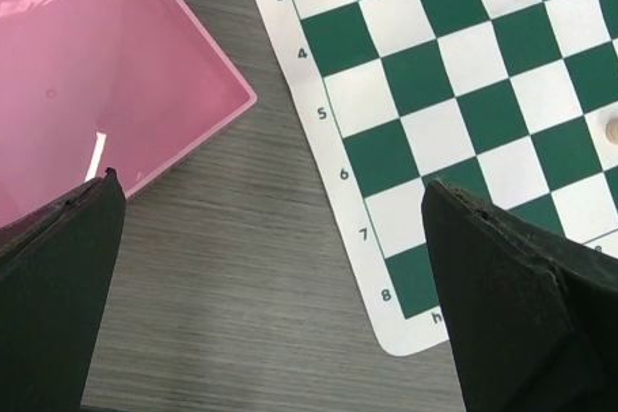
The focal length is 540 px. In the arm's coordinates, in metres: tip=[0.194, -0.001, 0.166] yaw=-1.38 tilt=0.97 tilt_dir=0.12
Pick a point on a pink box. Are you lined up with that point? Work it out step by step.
Pink box: at (29, 55)
Spot straight below the gripper: (252, 182)
Gap right in the image ≈ -0.124 m
Gap up in the image ≈ 0.071 m
Image right, in the arm's axes = (cos(yaw), sin(yaw)) = (cos(-1.38), sin(-1.38)) = (0.190, -0.982)
Image up, in the arm's axes = (-sin(yaw), cos(yaw)) = (0.982, 0.190)
Move = gap right · image right + gap up · image up = -0.124 · (0.190, -0.982) + 0.071 · (0.982, 0.190) = (0.046, 0.135) m
Goal = tip + move = (0.194, -0.001) + (0.046, 0.135) = (0.240, 0.134) m
Distance to move = √(0.046² + 0.135²) = 0.143 m
Lined up (within 0.02 m)? 0.143 ≥ 0.02, so no
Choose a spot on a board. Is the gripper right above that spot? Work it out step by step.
Board: at (463, 38)
Spot straight below the gripper: (252, 182)
Gap right in the image ≈ 0.127 m
Gap up in the image ≈ 0.086 m
Image right, in the arm's axes = (cos(yaw), sin(yaw)) = (cos(-1.38), sin(-1.38)) = (0.190, -0.982)
Image up, in the arm's axes = (-sin(yaw), cos(yaw)) = (0.982, 0.190)
Move = gap right · image right + gap up · image up = 0.127 · (0.190, -0.982) + 0.086 · (0.982, 0.190) = (0.109, -0.108) m
Goal = tip + move = (0.194, -0.001) + (0.109, -0.108) = (0.303, -0.109) m
Distance to move = √(0.109² + (-0.108)²) = 0.153 m
Lined up (within 0.02 m)? 0.153 ≥ 0.02, so no
